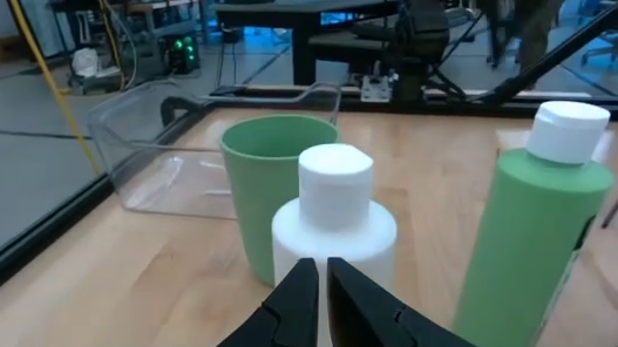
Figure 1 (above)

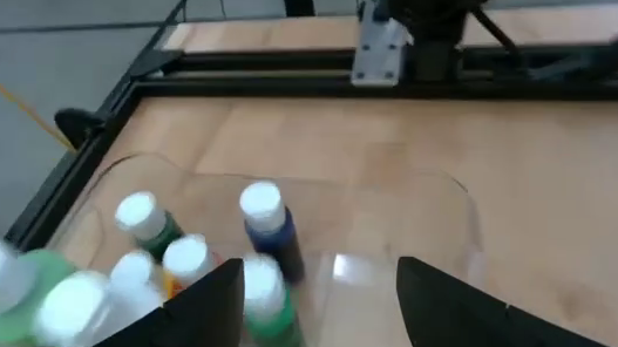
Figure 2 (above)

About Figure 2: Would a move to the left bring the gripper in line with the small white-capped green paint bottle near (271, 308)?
yes
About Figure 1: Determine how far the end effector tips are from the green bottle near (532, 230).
about 13.5 cm
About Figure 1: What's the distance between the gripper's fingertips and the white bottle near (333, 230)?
about 3.4 cm
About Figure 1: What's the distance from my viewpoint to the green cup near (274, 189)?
about 25.0 cm
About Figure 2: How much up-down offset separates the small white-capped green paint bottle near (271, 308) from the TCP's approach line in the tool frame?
7.1 cm down
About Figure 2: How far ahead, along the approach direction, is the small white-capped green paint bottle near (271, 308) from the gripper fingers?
about 8.2 cm
